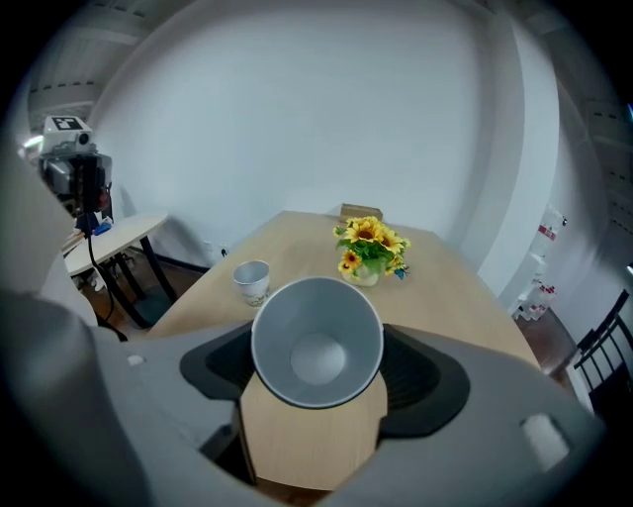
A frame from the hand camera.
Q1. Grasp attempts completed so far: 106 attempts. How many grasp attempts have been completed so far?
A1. 106 attempts

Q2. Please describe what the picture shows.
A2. The picture shows a wide-angle view of a gripper holding a grey, cup-like container above a light-coloured table, on which a smaller patterned cup and a floral arrangement stand before a plain pale wall.

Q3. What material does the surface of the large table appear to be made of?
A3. The surface of the large table appears to be made of light-coloured wood or a wood-like laminate.

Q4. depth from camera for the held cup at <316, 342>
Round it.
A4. Its depth is about 4 inches.

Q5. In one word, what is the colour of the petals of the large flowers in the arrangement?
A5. Yellow

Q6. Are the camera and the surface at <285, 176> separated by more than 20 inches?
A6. yep

